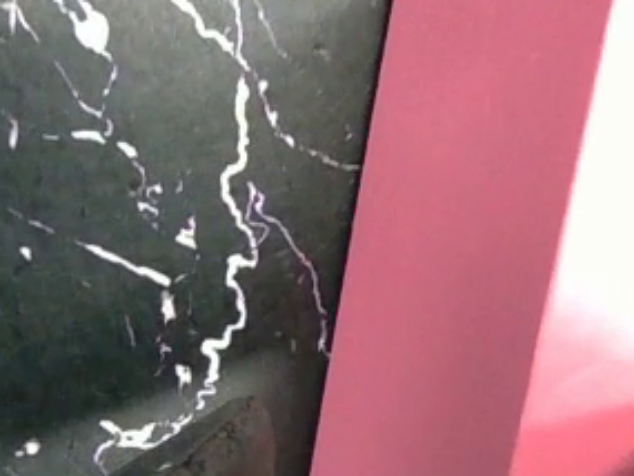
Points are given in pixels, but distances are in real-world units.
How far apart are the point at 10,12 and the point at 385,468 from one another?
0.105 metres

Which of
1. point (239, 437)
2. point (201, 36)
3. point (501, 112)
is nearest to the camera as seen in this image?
point (239, 437)

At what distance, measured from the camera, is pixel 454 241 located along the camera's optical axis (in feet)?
0.535

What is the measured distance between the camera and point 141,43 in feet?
0.628

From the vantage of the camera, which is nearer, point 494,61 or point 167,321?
point 494,61

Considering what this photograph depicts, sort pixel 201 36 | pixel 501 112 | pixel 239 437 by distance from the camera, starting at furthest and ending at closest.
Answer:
pixel 201 36
pixel 501 112
pixel 239 437

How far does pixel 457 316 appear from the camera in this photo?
0.159 m

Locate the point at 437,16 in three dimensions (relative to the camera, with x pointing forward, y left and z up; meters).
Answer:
(0.179, -0.023, 0.041)

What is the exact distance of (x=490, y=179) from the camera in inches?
6.03

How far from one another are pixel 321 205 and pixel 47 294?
5.6cm

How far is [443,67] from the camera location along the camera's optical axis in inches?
6.85

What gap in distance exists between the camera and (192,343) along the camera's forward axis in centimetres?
20.5

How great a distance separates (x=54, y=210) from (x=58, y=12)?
36 millimetres

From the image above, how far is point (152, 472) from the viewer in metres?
0.112

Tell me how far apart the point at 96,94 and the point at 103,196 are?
0.019 metres

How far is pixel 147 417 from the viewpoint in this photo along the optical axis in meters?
0.206

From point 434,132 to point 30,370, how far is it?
3.59 inches

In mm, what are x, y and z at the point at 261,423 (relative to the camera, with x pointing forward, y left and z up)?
(145, 8, -28)

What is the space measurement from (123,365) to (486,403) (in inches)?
3.33

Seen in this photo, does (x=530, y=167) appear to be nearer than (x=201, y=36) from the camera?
Yes

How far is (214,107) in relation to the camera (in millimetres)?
197

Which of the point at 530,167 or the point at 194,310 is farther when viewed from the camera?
the point at 194,310

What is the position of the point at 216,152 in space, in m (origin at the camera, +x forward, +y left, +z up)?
(0.199, 0.019, 0.017)
